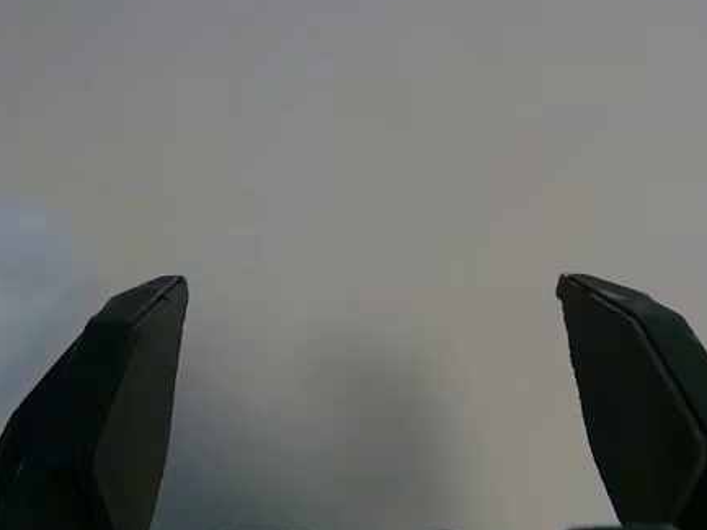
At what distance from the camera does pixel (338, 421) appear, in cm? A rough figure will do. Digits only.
22

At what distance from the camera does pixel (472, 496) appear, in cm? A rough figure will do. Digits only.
21

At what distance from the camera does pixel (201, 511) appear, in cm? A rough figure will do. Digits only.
21

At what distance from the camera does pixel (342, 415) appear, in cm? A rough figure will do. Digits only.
23

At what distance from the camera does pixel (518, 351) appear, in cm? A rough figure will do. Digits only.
24

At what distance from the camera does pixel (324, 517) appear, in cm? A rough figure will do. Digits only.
20

